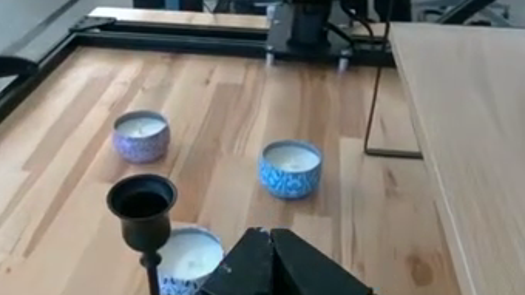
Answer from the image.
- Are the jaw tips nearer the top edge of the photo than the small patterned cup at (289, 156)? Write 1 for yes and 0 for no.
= 0
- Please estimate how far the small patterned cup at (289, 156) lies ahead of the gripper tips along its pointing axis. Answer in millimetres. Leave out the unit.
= 395
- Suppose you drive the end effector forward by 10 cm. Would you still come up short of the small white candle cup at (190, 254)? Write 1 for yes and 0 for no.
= 1
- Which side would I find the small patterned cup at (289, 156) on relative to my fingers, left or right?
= right
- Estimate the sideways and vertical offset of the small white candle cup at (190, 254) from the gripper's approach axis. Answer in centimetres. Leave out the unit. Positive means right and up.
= [-3.7, -14.3]
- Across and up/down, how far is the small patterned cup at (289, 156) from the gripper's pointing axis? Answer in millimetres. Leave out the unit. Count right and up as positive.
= [57, -104]
